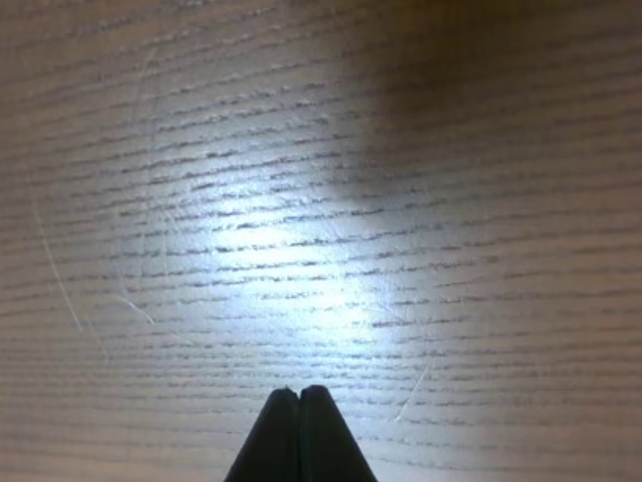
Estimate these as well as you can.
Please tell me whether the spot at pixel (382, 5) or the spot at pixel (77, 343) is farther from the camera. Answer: The spot at pixel (77, 343).
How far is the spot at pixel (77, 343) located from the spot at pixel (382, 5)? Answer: Approx. 0.128 metres.
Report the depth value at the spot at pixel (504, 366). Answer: Approx. 0.134 metres.
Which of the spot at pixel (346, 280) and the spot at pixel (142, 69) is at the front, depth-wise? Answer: The spot at pixel (142, 69).
